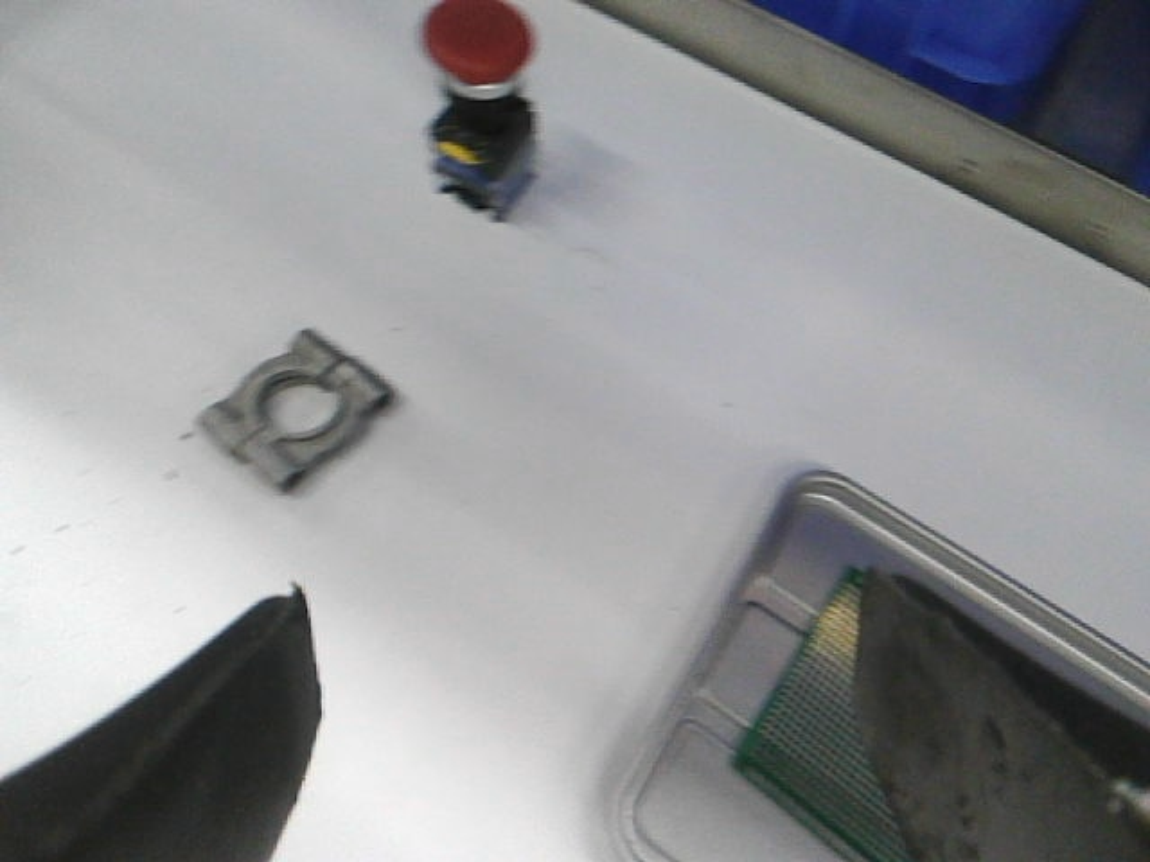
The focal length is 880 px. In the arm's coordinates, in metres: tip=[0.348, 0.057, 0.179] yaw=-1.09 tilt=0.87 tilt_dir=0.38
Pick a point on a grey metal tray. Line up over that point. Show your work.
Grey metal tray: at (689, 809)
Going straight down, the gripper lands at: (524, 792)
Gap right in the picture ≈ 0.050 m
Gap up in the picture ≈ -0.004 m
Picture right, in the arm's axes = (cos(yaw), sin(yaw)) = (cos(-1.09), sin(-1.09)) = (0.462, -0.887)
Picture up, in the arm's axes = (-sin(yaw), cos(yaw)) = (0.887, 0.462)
Move = gap right × picture right + gap up × picture up = 0.050 × (0.462, -0.887) + (-0.004) × (0.887, 0.462) = (0.020, -0.046) m
Goal = tip + move = (0.348, 0.057) + (0.020, -0.046) = (0.368, 0.011) m
Distance to move = √(0.020² + (-0.046)²) = 0.050 m
Already lined up (within 0.02 m)? 0.050 ≥ 0.02, so no
